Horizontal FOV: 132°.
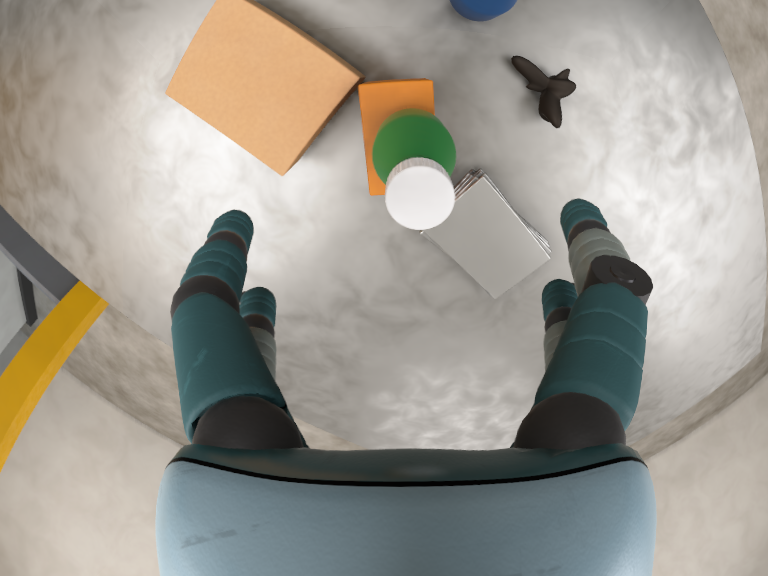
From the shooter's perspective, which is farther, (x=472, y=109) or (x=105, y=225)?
(x=105, y=225)

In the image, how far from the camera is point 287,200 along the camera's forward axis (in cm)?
37.4

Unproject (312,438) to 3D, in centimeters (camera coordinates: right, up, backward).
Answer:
(-54.9, -115.5, -233.8)

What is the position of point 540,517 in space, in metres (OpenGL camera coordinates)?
(0.016, -0.024, -0.026)

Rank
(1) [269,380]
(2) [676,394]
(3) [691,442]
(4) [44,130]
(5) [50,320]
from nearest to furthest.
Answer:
(1) [269,380] → (4) [44,130] → (2) [676,394] → (5) [50,320] → (3) [691,442]

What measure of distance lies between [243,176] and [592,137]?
41.0 centimetres

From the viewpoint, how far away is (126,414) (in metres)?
2.570

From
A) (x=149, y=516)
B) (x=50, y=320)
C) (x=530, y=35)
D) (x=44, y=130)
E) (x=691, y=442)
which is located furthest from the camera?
(x=691, y=442)

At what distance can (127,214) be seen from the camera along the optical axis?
38.5 centimetres

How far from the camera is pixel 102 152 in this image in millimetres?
324

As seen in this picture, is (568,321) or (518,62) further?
(518,62)

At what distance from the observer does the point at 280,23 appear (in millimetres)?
210

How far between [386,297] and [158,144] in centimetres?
37.0

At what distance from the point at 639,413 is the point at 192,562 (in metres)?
0.995

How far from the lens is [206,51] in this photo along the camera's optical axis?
22.0 centimetres

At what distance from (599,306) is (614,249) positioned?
1.16 inches

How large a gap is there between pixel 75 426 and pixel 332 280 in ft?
11.948

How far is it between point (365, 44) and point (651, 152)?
0.361 metres

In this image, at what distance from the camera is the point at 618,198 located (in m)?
0.341

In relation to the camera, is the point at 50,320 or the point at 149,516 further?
the point at 149,516

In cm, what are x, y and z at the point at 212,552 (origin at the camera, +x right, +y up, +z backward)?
(-1.9, -2.9, -2.5)

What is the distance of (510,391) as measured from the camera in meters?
0.581

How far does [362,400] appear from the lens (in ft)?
2.008
